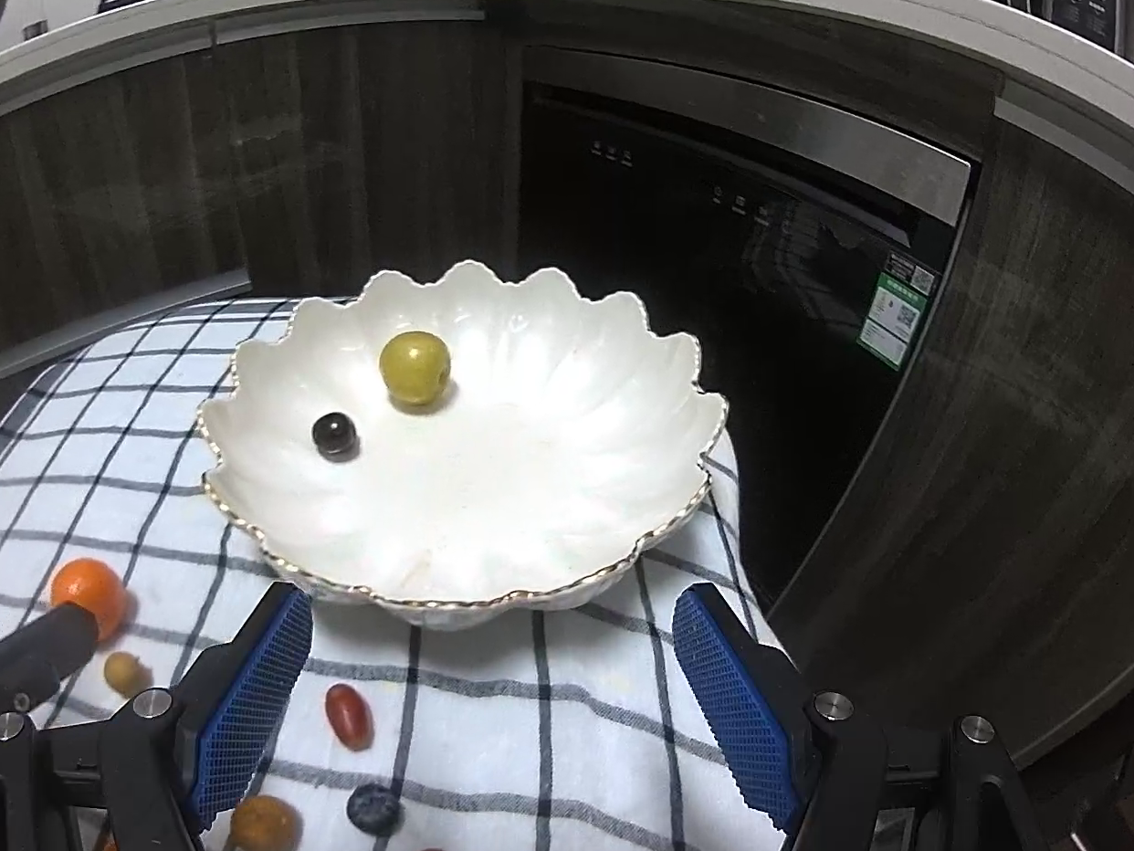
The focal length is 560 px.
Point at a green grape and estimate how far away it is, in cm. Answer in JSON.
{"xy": [414, 369], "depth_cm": 35.5}
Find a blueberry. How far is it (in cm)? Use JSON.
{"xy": [376, 808], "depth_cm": 18.0}
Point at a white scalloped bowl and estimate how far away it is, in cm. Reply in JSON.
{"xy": [575, 516], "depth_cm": 30.5}
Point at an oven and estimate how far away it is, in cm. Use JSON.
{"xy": [740, 242], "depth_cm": 46.7}
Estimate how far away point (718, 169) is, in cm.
45.4
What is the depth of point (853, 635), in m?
0.455
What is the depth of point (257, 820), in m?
0.163
